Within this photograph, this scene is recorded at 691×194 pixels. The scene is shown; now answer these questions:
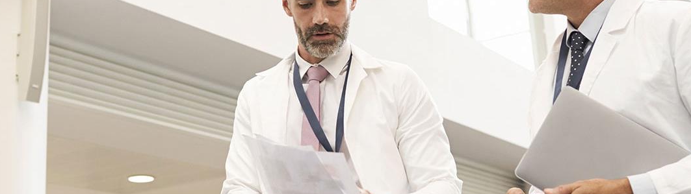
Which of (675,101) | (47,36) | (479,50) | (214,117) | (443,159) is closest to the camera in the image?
(675,101)

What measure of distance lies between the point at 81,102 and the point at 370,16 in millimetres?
1911

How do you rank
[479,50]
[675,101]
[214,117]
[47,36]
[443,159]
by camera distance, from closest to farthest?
[675,101] < [443,159] < [47,36] < [214,117] < [479,50]

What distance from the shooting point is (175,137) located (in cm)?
483

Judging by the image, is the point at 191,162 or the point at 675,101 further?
the point at 191,162

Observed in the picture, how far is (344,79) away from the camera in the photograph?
2.21 m

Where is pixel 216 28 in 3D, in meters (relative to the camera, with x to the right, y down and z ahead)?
(-0.58, -0.31, 4.21)

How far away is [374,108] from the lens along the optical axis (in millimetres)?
2146

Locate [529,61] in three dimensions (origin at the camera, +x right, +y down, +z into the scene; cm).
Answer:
(151, -29, 783)

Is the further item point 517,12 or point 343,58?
point 517,12

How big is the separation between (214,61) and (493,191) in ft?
13.2

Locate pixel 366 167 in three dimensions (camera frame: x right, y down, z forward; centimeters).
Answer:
(4, 15, 206)

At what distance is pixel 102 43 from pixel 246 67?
0.79m

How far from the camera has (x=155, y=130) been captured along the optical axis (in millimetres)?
4628

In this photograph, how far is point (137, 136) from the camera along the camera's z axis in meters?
4.82

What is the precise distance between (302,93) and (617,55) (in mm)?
725

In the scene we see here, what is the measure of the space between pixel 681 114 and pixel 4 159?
2.41 m

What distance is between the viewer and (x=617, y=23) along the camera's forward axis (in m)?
1.77

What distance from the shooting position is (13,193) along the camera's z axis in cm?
327

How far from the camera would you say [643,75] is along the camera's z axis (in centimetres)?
167

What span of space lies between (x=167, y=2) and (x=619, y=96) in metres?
2.61

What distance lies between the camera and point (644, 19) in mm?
1749

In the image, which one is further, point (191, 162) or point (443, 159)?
point (191, 162)
